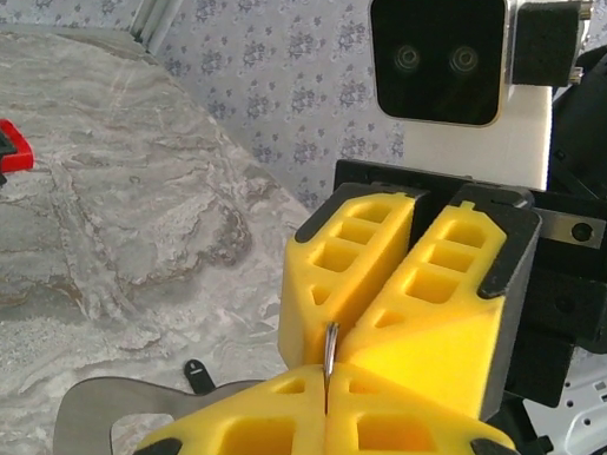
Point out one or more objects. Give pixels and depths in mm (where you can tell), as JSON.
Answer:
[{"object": "small black key", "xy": [199, 375], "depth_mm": 422}, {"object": "keyring", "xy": [331, 349]}]

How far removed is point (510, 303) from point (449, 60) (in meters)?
0.08

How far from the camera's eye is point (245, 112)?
818 mm

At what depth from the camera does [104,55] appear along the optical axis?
68.0 cm

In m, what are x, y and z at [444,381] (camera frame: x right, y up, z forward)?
(0.030, -0.033, 0.099)

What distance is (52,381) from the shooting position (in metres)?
0.35

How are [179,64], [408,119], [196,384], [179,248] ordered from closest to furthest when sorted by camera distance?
[408,119] → [196,384] → [179,248] → [179,64]

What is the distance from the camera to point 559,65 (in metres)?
0.13

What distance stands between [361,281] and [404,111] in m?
0.07

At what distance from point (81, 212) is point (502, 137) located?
0.43 metres

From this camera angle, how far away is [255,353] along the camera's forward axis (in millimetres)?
481

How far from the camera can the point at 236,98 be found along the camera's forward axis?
0.82 meters

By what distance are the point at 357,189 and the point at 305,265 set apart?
1.67 inches

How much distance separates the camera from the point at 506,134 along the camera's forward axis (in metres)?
0.15

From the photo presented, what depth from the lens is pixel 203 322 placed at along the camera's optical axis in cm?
46.7

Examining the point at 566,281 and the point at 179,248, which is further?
the point at 179,248

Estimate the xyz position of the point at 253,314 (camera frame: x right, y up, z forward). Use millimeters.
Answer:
(-55, -96, 517)

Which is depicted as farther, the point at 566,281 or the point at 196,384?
the point at 196,384
